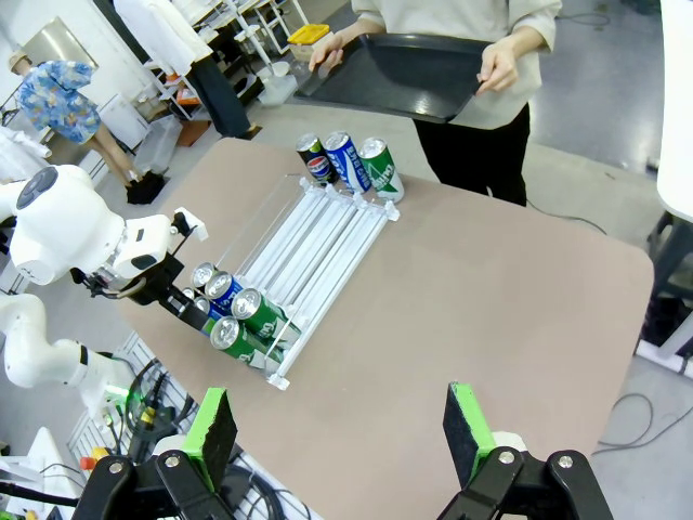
how far away is the dark tray located at (401, 65) from the camera in this shot
Use m. About 0.752 meters
how far away is point (329, 468) from the camera in this shot
Use m. About 0.536 meters
how far away is point (355, 112) from the camera in this shot
Use m. About 2.450 meters
how far away is point (347, 168) from the camera in this shot
Use m. About 0.731 meters
how far away is point (540, 263) from the camera in this shot
Use m. About 0.574 meters
how far away is point (341, 321) from the camera in this shot
Use m. About 0.659 meters
Who is nearer to the camera, point (261, 119) or point (508, 348)? Point (508, 348)
What's the straight distance from the dark tray located at (401, 65) over to point (261, 119) in m? About 2.376 meters
